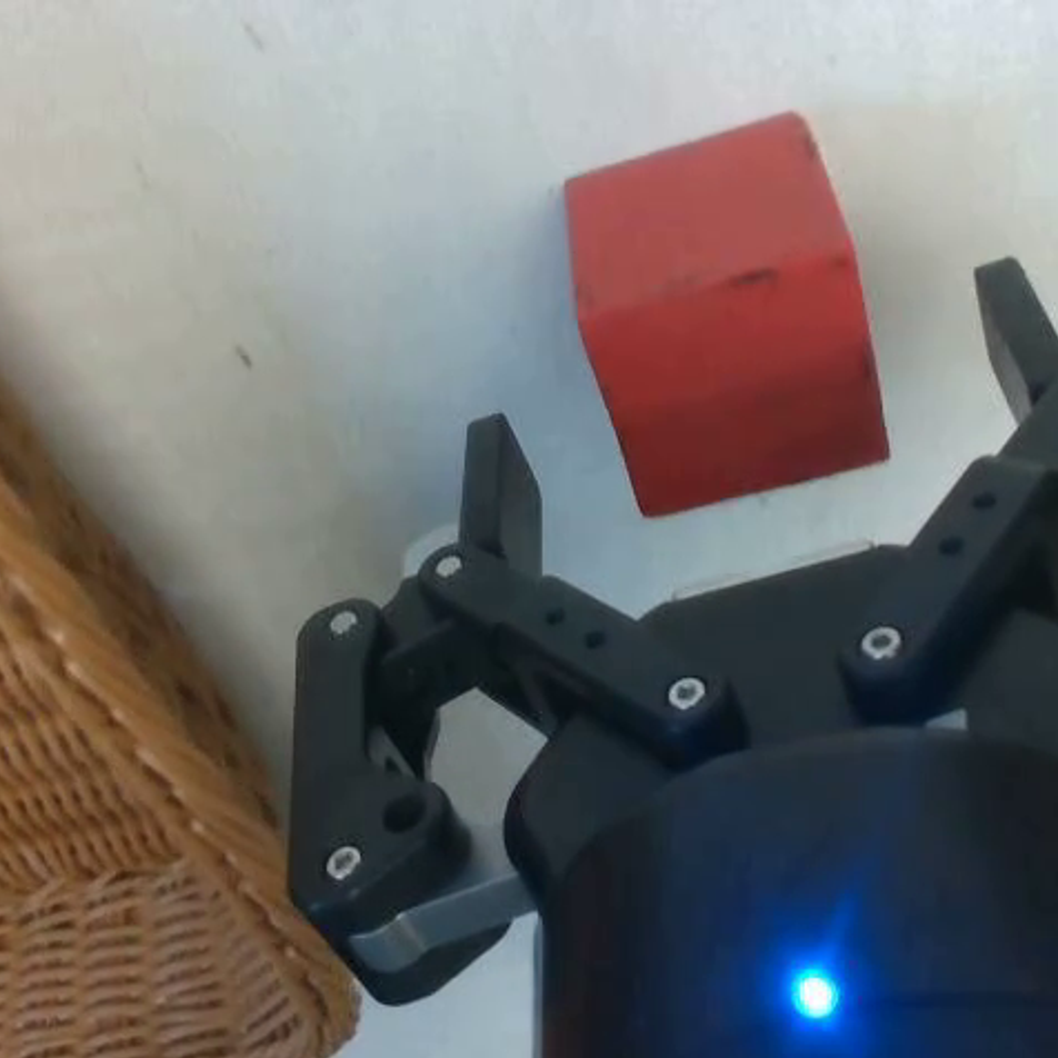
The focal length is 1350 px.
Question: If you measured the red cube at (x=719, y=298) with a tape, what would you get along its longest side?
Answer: 6.7 cm

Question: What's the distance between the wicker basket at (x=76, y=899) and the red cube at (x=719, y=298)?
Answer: 28.0 cm

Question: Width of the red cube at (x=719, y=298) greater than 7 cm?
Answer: No

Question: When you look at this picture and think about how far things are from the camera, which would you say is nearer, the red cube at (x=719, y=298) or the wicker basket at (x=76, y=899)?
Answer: The red cube

